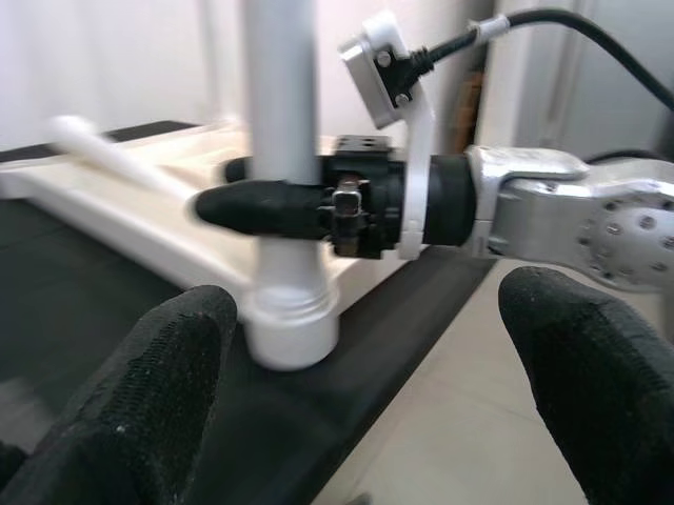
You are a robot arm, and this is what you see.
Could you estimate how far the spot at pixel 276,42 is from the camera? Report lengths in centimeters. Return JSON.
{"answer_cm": 18.9}
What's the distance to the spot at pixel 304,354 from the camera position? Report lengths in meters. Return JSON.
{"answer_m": 0.269}
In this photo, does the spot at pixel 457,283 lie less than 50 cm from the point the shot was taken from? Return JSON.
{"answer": true}
